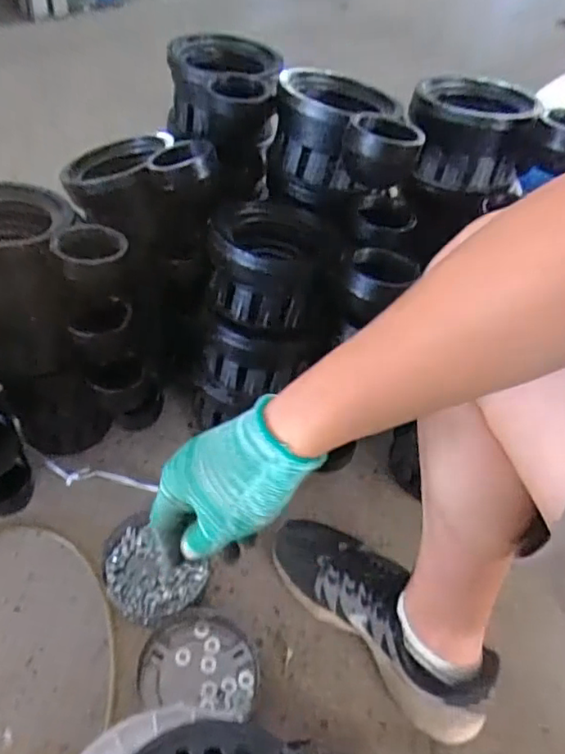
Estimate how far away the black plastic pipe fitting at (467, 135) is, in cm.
67.6
